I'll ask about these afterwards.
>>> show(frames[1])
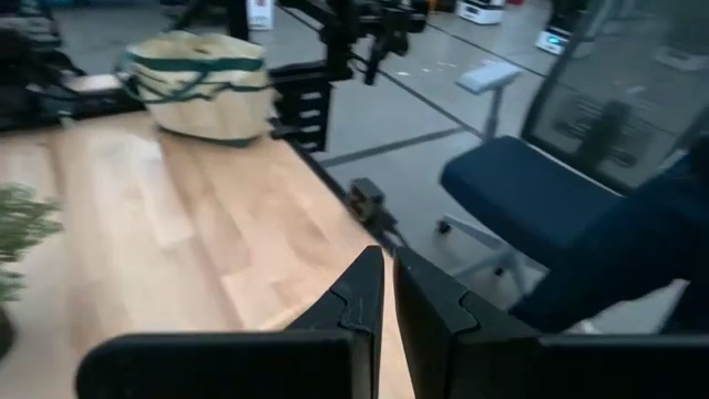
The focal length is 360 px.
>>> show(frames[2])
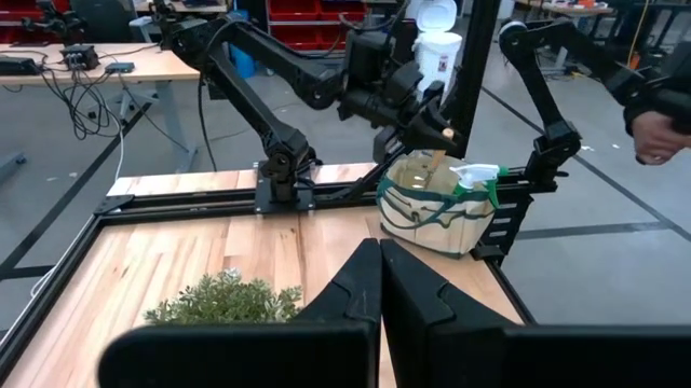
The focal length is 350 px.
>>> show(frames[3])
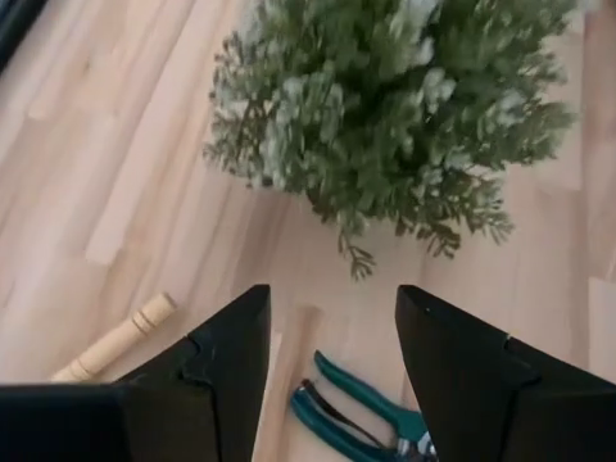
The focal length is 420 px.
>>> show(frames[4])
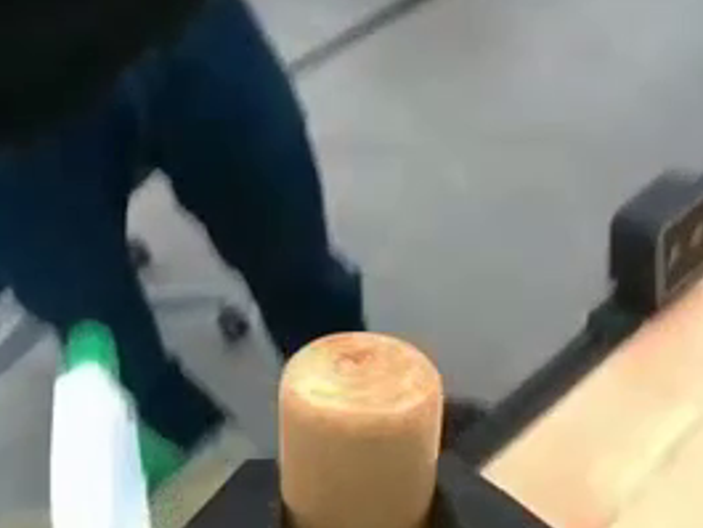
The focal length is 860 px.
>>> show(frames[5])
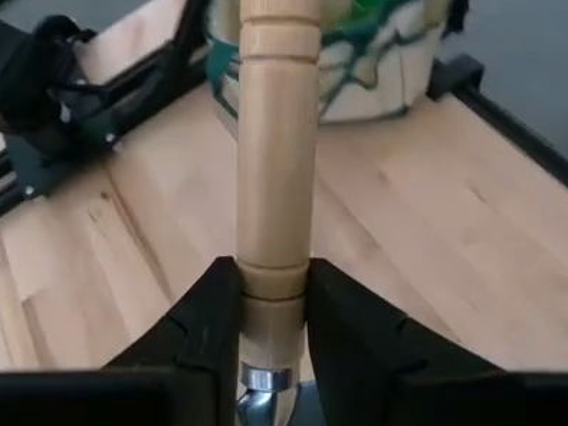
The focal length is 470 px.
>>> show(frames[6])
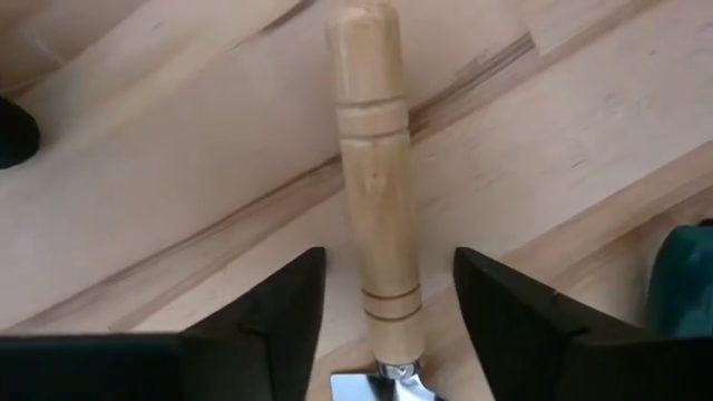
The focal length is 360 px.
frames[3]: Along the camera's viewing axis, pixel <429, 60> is 16 cm out.
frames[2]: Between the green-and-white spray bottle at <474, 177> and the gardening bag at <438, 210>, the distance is 9 cm.
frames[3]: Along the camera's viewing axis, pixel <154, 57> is 38 cm out.
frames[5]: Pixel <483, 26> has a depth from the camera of 156 cm.
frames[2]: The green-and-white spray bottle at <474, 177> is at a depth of 60 cm.
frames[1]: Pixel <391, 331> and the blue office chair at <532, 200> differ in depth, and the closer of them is pixel <391, 331>.
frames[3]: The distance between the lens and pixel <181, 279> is 31 cm.
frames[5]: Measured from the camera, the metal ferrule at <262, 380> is 11 cm away.
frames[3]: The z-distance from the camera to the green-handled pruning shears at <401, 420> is 28 cm.
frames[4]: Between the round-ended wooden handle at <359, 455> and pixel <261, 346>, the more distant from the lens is pixel <261, 346>.
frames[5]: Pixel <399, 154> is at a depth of 45 cm.
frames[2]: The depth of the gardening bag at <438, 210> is 58 cm.
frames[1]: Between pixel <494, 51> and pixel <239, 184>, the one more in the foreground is pixel <239, 184>.
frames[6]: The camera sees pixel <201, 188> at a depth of 10 cm.
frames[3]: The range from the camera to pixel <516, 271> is 34 cm.
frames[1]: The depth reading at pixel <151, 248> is 43 cm.
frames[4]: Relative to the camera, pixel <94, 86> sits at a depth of 72 cm.
